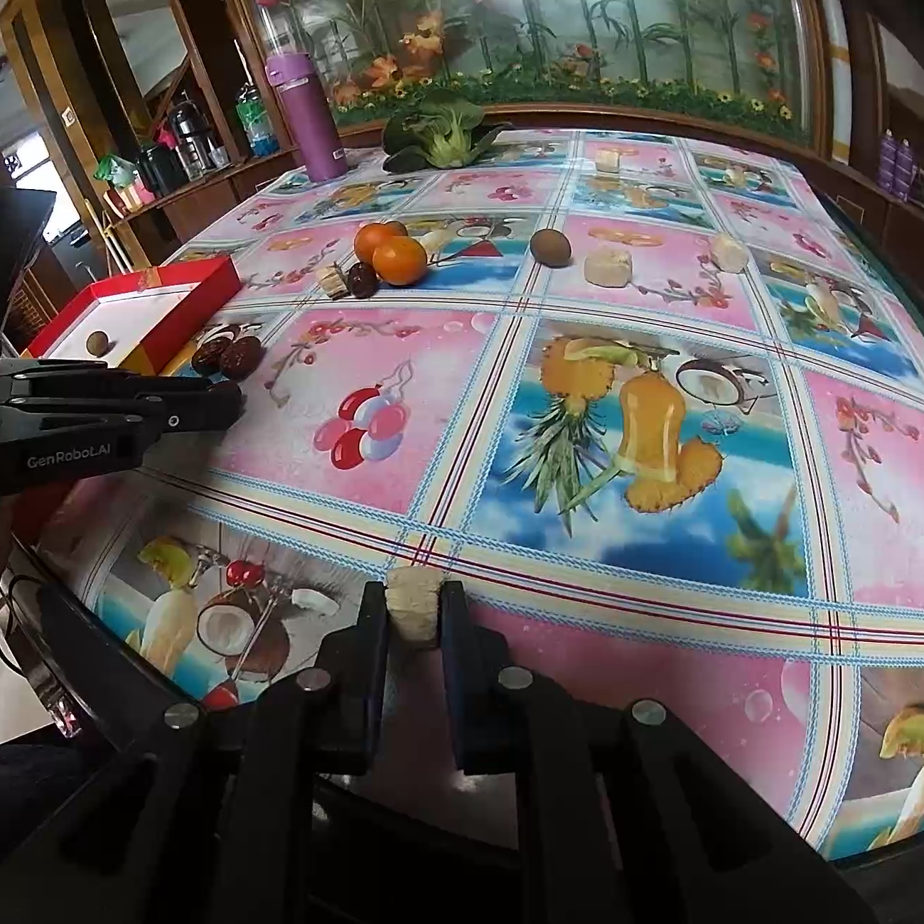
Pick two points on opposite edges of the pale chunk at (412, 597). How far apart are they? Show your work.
Real size ≈ 2.2 cm
Opposite edges: (406, 642), (417, 565)
Size in the image = √((417 - 406)² + (642 - 565)²) = 78 px
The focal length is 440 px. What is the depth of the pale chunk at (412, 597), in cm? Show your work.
Depth = focal length × real size / size in the image = 440 × 2.2 / 78 = 12.4 cm
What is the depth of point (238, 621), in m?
0.137
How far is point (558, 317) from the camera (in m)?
0.202
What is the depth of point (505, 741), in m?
0.066
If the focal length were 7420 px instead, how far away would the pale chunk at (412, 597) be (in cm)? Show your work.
Depth = focal length × real size / size in the image = 7420 × 2.2 / 78 = 209.3 cm
